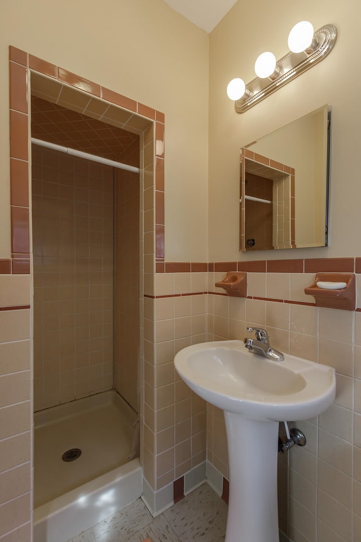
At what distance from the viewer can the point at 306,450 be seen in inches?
38.2

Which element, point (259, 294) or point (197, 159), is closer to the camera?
point (259, 294)

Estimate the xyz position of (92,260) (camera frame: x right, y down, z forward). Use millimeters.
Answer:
(-842, -100, 2225)

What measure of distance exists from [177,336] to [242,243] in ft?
2.06

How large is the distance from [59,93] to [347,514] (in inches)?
79.0

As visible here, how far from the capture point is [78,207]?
2.15m

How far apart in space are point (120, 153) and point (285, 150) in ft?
4.97

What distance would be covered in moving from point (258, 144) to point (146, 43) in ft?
2.56

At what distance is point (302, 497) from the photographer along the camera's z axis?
98 centimetres

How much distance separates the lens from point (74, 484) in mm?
1423

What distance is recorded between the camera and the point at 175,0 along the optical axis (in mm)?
1239

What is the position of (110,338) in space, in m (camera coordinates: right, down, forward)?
(-0.70, 0.67, 2.33)

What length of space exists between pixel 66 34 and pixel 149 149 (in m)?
0.54

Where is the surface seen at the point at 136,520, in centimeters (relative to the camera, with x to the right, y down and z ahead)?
(-23, 129, 120)

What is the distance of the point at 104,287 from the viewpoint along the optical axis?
7.52 feet

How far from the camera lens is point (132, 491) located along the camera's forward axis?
51.4 inches

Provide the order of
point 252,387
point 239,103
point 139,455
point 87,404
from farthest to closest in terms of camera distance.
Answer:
point 87,404
point 139,455
point 239,103
point 252,387

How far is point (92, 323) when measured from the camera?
2230mm

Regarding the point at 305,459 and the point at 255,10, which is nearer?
the point at 305,459

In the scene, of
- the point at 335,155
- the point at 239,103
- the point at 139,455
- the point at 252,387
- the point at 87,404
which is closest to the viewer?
the point at 335,155

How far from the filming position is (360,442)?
31.8 inches

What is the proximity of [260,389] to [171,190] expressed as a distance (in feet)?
3.49

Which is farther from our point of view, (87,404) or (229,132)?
(87,404)
